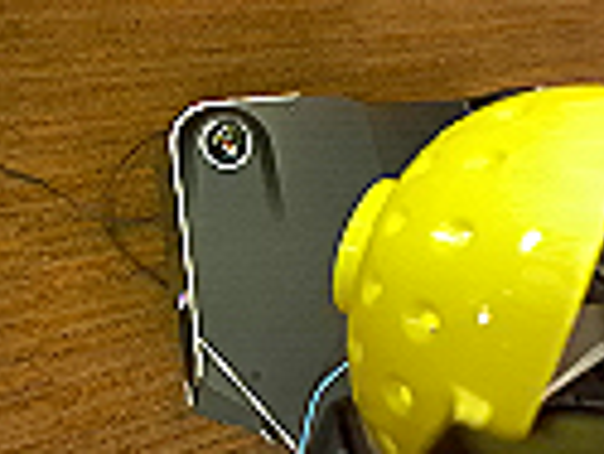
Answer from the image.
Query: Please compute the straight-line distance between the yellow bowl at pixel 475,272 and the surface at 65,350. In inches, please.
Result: 22.2 in.
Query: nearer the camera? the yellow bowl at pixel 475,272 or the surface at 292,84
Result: The yellow bowl at pixel 475,272.
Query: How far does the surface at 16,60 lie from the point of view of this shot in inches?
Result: 28.4 in.
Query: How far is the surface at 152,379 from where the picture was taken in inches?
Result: 20.5 in.
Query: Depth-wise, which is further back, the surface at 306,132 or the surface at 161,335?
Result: The surface at 161,335.
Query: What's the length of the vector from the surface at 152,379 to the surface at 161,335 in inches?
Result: 5.2 in.
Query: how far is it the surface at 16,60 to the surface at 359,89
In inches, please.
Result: 23.7 in.
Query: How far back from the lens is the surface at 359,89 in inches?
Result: 34.8 in.
